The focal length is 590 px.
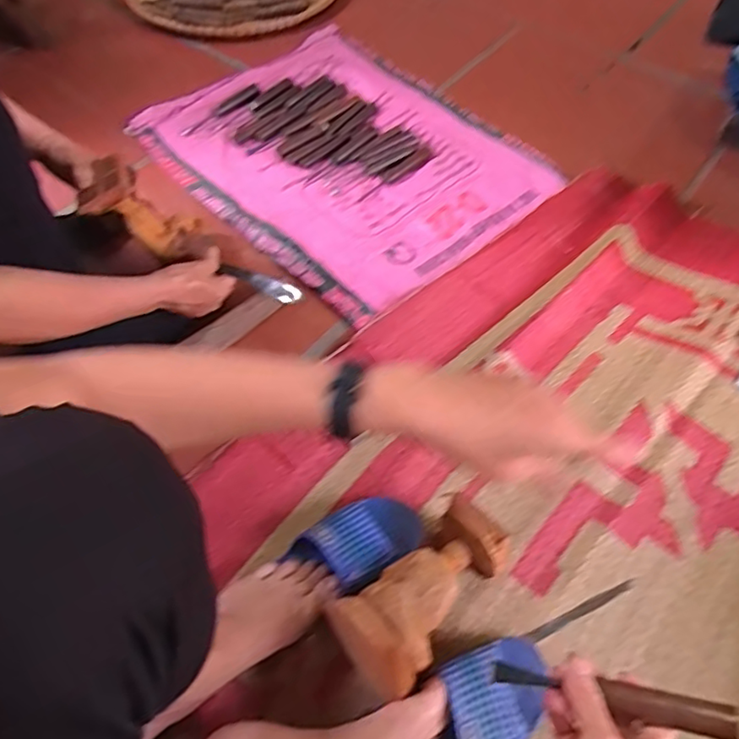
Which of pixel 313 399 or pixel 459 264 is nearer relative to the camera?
pixel 313 399

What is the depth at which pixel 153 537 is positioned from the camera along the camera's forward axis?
0.938ft

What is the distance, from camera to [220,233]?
3.013ft

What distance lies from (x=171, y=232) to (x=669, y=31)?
1.154 metres

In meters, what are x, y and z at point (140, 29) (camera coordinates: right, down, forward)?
(-0.478, -0.712, 1.216)

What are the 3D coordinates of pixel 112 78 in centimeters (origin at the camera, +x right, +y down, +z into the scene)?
(-47.0, -53.7, 107.9)

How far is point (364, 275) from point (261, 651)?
50.0cm

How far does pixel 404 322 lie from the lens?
0.821 m

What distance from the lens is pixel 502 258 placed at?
87.2 cm

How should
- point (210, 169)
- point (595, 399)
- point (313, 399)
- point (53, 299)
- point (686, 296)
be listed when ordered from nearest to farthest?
1. point (313, 399)
2. point (53, 299)
3. point (595, 399)
4. point (686, 296)
5. point (210, 169)

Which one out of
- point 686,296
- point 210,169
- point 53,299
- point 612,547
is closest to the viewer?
point 53,299

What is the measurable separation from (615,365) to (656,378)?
0.054 metres

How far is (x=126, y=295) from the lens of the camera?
676 mm

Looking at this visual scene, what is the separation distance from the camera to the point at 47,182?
2.724ft

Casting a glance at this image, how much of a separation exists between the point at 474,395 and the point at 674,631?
0.434 m

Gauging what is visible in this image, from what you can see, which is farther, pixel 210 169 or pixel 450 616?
pixel 210 169

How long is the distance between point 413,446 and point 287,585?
0.676 ft

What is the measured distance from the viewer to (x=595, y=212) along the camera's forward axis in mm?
902

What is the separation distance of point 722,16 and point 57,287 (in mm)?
1059

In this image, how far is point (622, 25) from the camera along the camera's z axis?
4.560ft

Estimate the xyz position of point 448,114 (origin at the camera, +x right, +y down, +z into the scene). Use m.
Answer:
(0.149, -0.477, 1.058)

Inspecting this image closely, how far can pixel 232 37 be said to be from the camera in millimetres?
1217
